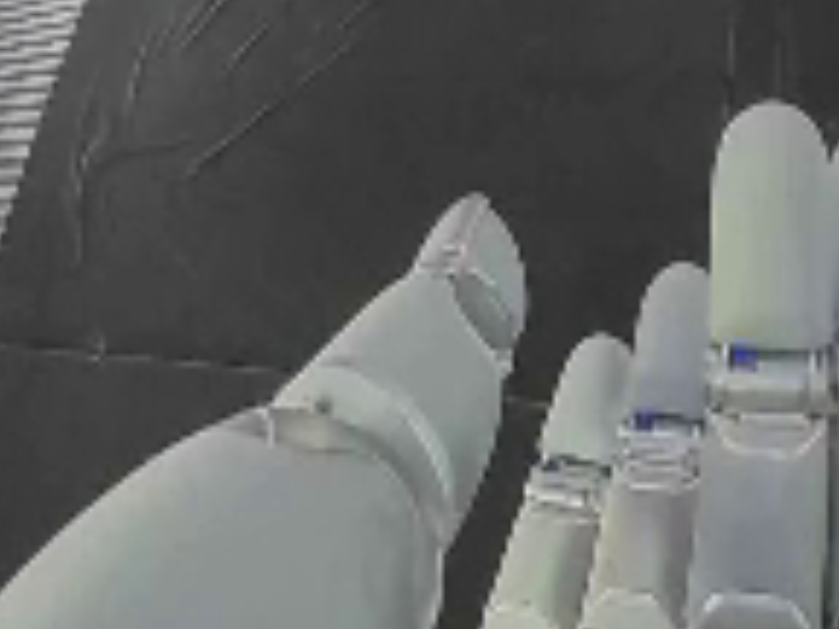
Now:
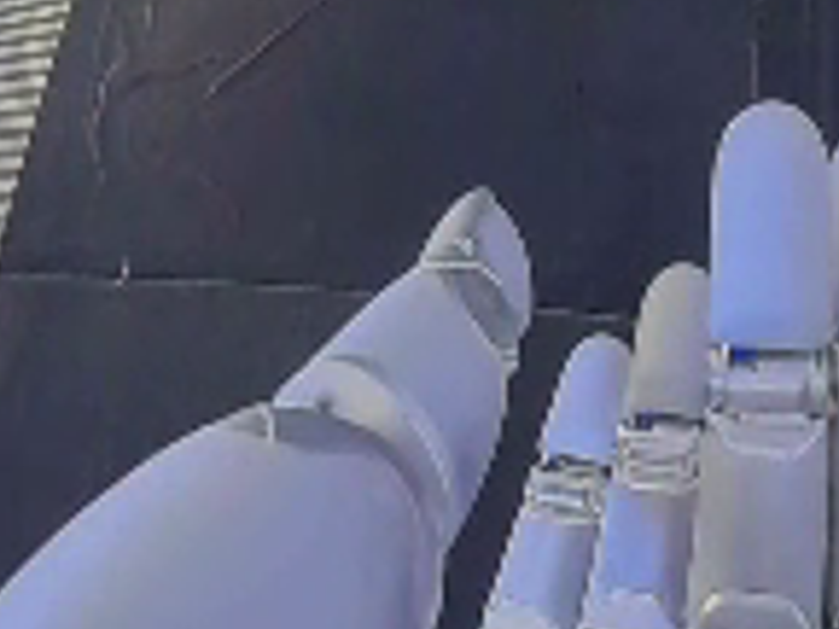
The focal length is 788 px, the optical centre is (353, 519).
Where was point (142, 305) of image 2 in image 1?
[116, 385]
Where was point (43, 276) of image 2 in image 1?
[20, 348]
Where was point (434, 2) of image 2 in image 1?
[410, 92]
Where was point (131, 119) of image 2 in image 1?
[109, 197]
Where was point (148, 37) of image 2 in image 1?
[129, 116]
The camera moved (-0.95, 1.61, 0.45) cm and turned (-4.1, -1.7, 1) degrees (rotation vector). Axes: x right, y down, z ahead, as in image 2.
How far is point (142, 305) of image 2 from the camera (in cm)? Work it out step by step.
Match in image 1: (116, 385)
Lens distortion: too large to triangulate
Depth by eye ≈ 101.9 cm
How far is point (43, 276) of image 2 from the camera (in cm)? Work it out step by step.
Match in image 1: (20, 348)
Lens distortion: too large to triangulate
Depth by eye ≈ 110.2 cm
